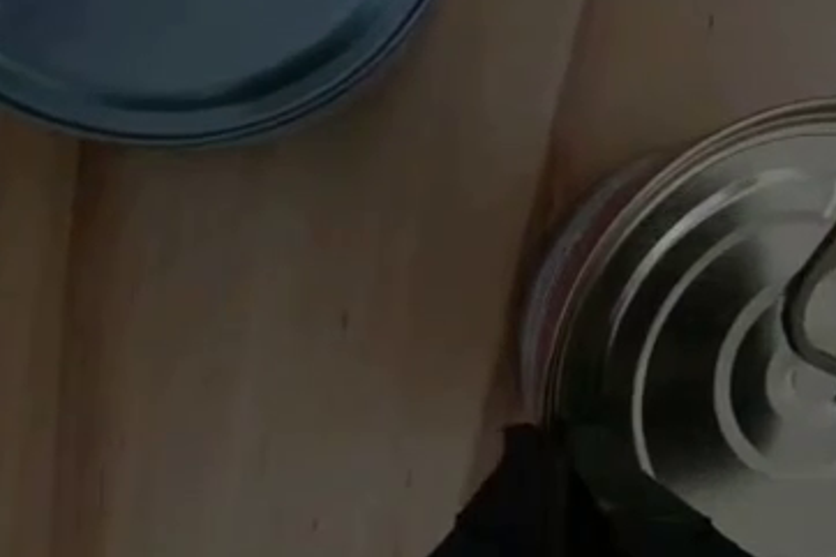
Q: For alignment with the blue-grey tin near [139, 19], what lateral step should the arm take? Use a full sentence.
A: The lateral offset of the blue-grey tin near [139, 19] from the gripper fingertips is 5.5 cm to the left.
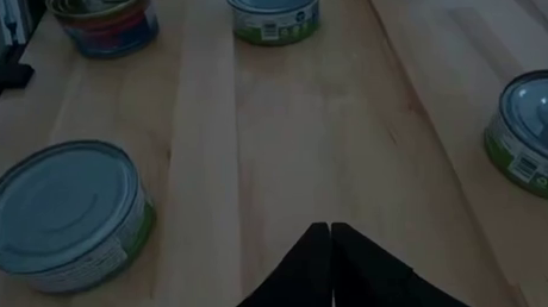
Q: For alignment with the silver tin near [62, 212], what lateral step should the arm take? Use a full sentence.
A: The lateral offset of the silver tin near [62, 212] from the gripper fingertips is 13.4 cm to the left.
